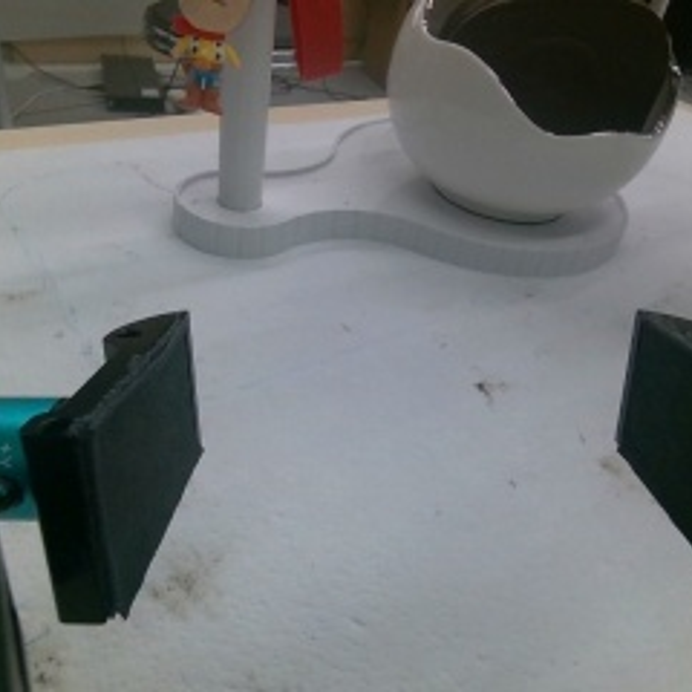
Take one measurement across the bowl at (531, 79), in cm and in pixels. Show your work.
True size: about 12.9 cm
Edge pixels: (390, 111), (673, 111)
Size in the image = 673 - 390 = 283 px
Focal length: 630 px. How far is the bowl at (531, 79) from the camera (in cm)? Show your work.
Distance from the camera = focal length * true size / size in the image = 630 * 12.9 / 283 = 28.7 cm
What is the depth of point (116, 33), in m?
1.703
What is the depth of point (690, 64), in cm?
345.7
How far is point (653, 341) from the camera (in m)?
0.096
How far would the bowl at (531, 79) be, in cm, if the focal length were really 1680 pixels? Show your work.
Distance from the camera = focal length * true size / size in the image = 1680 * 12.9 / 283 = 76.6 cm
